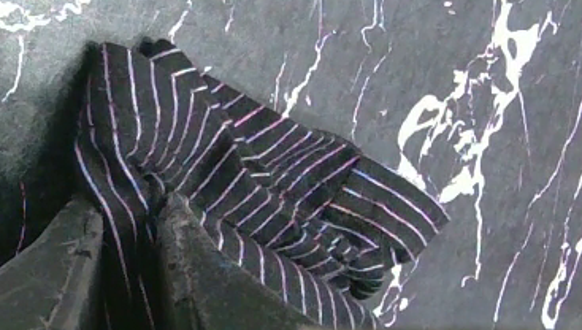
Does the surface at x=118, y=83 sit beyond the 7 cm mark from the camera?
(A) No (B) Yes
(B)
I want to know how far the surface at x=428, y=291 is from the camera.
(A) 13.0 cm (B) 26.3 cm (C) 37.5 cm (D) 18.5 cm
(B)
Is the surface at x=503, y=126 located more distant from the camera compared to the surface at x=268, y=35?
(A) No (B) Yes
(B)
